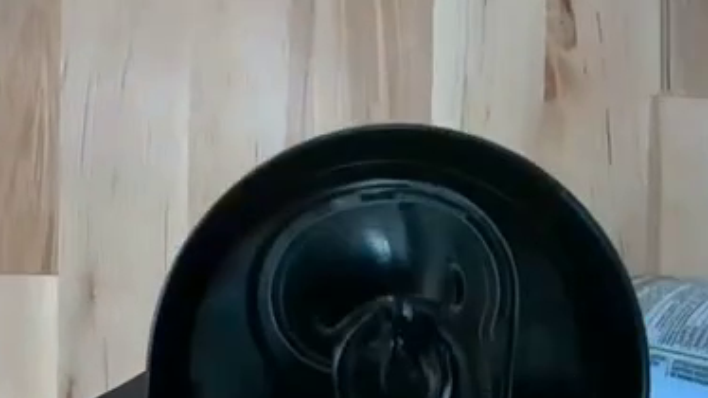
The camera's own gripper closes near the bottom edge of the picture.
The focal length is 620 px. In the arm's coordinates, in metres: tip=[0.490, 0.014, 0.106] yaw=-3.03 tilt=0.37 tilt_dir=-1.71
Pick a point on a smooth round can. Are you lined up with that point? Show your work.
Smooth round can: pixel (400, 372)
Spot straight below the gripper: (362, 391)
Offset right in the image ~ 0.001 m
Offset up in the image ~ 0.007 m
Image right, in the arm's axes = (cos(yaw), sin(yaw)) = (cos(-3.03), sin(-3.03)) = (-0.994, -0.111)
Image up, in the arm's axes = (-sin(yaw), cos(yaw)) = (0.111, -0.994)
Move = offset right * image right + offset up * image up = 0.001 * (-0.994, -0.111) + 0.007 * (0.111, -0.994) = (0.000, -0.007) m
Goal = tip + move = (0.490, 0.014) + (0.000, -0.007) = (0.490, 0.007) m
Distance to move = sqrt(0.000**2 + (-0.007)**2) = 0.007 m
Lined up (within 0.02 m)? 0.007 < 0.02, so yes
